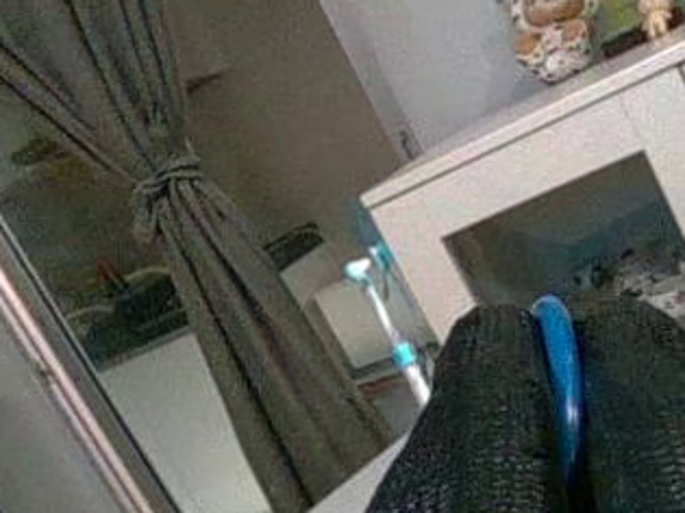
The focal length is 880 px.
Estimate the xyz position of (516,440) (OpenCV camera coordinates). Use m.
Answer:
(0.014, 0.014, 0.068)

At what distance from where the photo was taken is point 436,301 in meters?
0.988

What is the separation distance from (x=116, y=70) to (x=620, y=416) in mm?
1421

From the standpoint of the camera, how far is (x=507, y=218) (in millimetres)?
943

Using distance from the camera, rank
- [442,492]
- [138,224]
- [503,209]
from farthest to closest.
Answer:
1. [138,224]
2. [503,209]
3. [442,492]

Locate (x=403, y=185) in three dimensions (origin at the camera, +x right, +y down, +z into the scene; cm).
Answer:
(6.8, -7.7, 96.1)

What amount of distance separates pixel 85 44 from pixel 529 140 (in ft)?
2.667

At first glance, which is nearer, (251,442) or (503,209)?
(503,209)

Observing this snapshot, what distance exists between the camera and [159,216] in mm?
1450

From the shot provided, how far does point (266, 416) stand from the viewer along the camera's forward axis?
4.831 feet

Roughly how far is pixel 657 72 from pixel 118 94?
34.89 inches

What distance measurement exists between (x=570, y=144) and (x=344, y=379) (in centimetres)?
68.9

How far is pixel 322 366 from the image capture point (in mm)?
1414

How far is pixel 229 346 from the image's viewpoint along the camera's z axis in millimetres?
1464

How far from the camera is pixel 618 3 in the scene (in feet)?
3.504

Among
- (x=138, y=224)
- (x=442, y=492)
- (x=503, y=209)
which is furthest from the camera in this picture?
(x=138, y=224)

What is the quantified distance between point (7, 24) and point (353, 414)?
2.671 ft

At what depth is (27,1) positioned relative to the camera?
141.1 centimetres

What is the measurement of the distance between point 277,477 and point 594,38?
34.01 inches

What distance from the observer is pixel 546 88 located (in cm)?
121.5

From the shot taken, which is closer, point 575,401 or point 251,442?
point 575,401

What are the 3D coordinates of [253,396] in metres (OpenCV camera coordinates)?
(-0.141, 0.229, 1.474)

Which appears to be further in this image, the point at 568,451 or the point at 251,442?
the point at 251,442
